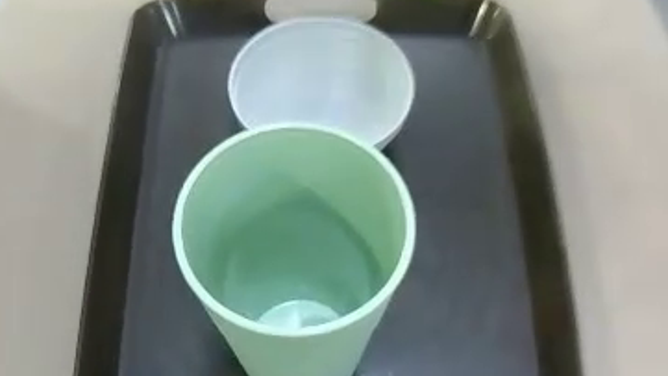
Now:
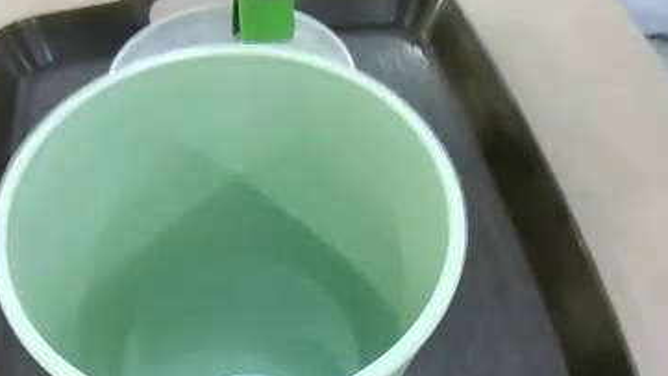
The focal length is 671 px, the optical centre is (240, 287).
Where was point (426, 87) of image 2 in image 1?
[476, 92]
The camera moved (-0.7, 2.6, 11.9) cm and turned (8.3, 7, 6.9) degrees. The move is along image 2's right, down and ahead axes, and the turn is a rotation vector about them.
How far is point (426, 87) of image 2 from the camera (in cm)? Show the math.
Match in image 1: (476, 92)
Lens distortion: too large to triangulate
Depth: about 36.6 cm
